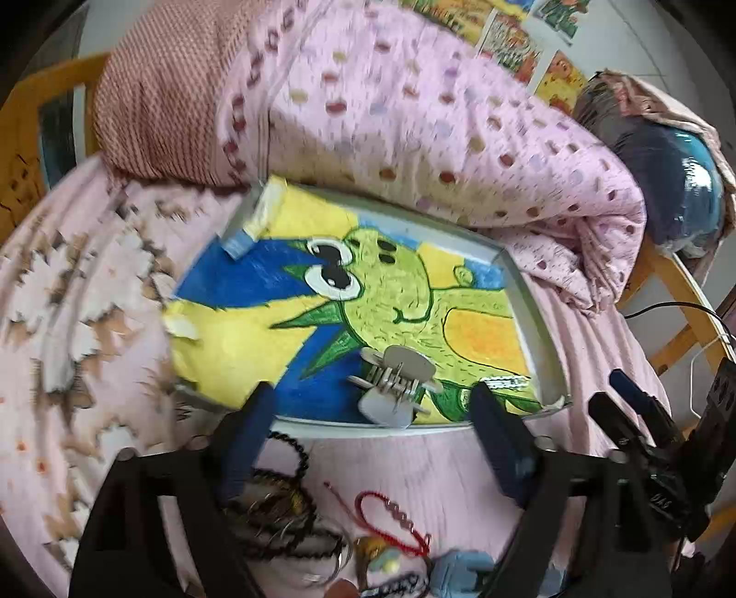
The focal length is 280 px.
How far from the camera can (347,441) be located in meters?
0.178

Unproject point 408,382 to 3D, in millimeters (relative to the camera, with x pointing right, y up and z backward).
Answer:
(24, -45, -172)

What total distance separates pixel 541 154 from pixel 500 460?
32.9 cm

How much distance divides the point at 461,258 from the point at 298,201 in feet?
0.721

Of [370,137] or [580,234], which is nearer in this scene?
[370,137]

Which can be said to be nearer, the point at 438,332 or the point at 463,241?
the point at 438,332

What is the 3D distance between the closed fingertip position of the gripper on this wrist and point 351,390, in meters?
0.078

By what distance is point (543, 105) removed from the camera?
11.50 inches

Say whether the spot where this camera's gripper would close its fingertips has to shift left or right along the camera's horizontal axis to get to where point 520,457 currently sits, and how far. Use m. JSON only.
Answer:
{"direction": "right", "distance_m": 0.043}

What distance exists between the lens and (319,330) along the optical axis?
0.227 m

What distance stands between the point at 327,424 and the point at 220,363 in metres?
0.087

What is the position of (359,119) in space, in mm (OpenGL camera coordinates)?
(-9, 179, -223)

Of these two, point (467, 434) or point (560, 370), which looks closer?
point (467, 434)

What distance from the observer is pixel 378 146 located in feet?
0.793

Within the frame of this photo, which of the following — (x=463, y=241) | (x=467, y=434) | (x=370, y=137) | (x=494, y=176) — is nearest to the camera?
(x=467, y=434)

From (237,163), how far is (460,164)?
235 millimetres

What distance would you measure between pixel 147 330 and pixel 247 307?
0.286ft

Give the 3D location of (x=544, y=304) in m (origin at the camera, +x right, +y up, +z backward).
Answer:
(0.264, 0.009, -0.369)

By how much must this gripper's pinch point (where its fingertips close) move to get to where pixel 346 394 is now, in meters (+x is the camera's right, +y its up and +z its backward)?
(-0.017, -0.027, -0.070)

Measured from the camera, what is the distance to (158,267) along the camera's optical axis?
8.21 inches

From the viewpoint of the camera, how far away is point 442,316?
0.286 meters

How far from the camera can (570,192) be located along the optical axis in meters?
0.265

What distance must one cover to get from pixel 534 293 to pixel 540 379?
0.153 m

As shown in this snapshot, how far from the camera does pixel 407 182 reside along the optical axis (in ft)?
0.915

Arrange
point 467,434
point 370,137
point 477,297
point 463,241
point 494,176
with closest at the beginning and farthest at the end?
point 467,434
point 370,137
point 494,176
point 477,297
point 463,241

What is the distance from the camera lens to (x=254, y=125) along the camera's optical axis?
0.210m

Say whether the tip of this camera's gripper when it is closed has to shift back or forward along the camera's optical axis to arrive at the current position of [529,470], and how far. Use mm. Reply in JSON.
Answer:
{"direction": "back", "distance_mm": 69}
